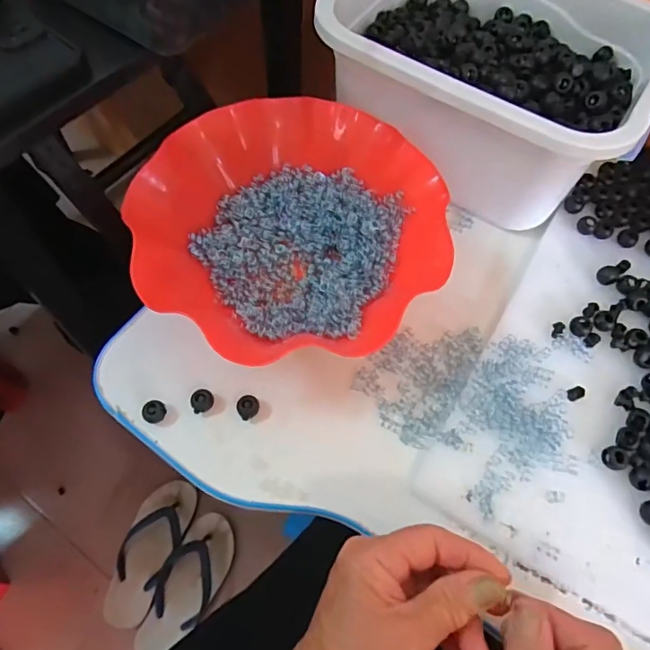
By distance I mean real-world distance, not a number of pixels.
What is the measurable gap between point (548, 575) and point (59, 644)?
86.7cm

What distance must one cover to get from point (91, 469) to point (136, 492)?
0.325 feet

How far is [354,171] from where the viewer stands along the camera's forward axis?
0.420 metres

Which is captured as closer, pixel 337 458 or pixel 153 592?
pixel 337 458

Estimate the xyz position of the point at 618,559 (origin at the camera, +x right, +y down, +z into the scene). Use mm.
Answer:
(184, 147, 317)

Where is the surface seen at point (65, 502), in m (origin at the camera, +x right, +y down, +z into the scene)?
(-0.484, 0.331, 0.944)

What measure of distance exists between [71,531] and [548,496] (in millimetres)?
894

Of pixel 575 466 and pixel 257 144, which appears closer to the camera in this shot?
pixel 575 466

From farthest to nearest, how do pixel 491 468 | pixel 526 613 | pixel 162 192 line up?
1. pixel 162 192
2. pixel 491 468
3. pixel 526 613

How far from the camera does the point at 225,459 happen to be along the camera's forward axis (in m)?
0.344

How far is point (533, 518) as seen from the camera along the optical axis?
0.325 m

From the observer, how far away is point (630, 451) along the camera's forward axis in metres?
0.341

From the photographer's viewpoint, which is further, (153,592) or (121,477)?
(121,477)

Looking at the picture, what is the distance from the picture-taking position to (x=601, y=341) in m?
0.380

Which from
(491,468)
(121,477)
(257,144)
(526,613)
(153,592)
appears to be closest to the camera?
(526,613)

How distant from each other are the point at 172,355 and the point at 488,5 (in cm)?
41.1

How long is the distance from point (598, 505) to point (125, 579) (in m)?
0.806

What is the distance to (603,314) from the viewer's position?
384 mm

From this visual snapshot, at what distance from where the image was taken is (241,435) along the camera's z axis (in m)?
0.350

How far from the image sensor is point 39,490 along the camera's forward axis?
95.3 centimetres

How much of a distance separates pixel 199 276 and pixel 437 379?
194 millimetres

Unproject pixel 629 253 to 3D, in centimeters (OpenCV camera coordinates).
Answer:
(24.9, -5.8, 41.3)

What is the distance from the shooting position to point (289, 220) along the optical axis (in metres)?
0.416
